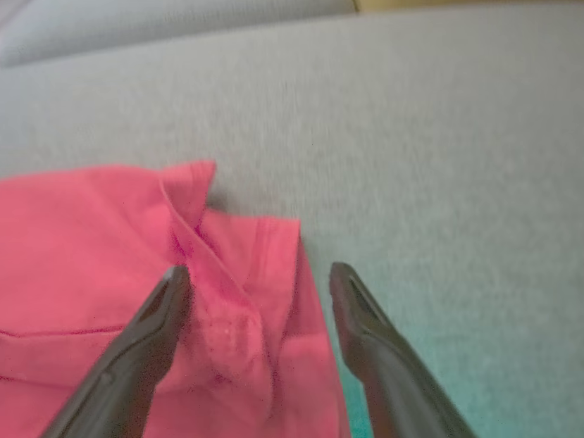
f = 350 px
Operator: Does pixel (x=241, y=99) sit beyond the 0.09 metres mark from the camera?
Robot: yep
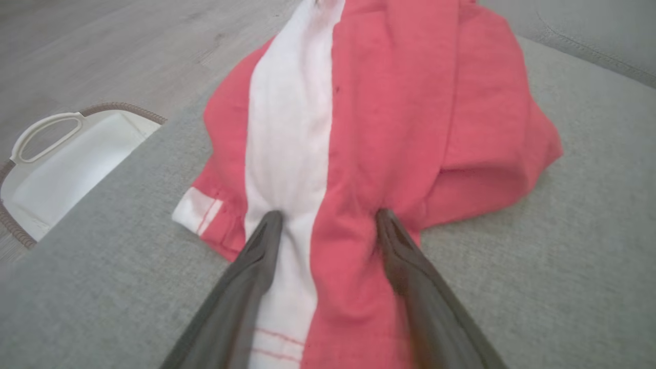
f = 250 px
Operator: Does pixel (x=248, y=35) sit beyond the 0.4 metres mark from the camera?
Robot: yep
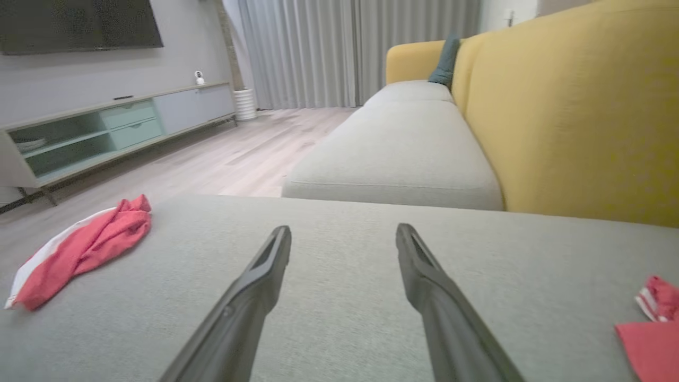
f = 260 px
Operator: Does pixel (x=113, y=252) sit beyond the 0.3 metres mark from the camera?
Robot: yep
